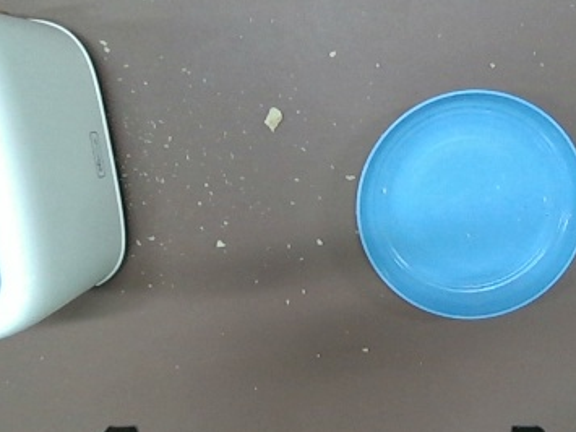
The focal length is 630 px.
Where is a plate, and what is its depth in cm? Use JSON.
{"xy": [471, 211], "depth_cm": 55.8}
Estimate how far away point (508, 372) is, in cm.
58.9
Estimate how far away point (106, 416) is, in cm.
59.4
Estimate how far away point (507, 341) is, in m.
0.584
